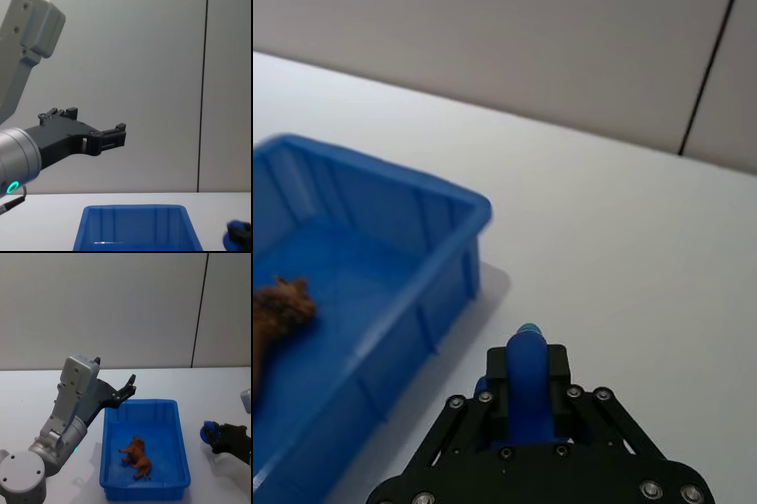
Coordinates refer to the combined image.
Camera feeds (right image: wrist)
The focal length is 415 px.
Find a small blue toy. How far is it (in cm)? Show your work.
Pixel: (528, 390)
Endpoints: (509, 384), (549, 382)
Size in the image = √((549 − 509)² + (384 − 382)²) = 40 px
Actual size ≈ 1.5 cm
Depth = focal length × actual size ÷ size in the image = 415 × 1.5 ÷ 40 = 15.6 cm
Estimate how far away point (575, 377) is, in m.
0.245
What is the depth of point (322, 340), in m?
0.258
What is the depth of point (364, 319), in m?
0.269
